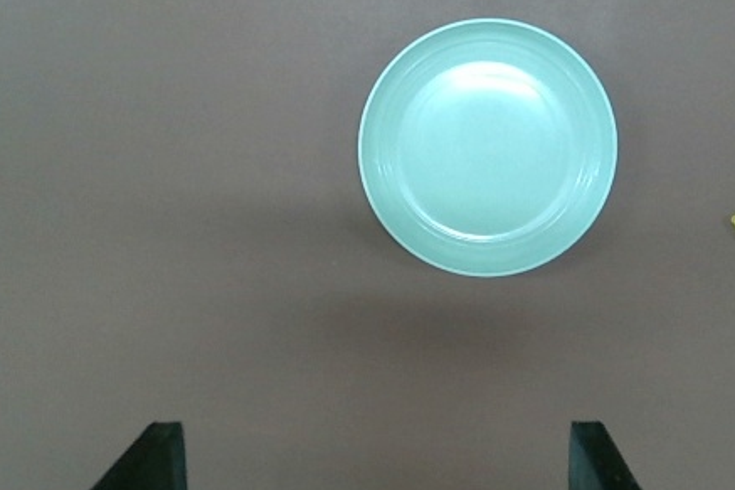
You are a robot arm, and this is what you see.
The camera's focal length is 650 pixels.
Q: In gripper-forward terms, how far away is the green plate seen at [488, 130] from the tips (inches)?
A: 14.1 in.
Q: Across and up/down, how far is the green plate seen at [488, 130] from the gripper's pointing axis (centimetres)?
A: 6.3 cm to the right and 7.7 cm up.
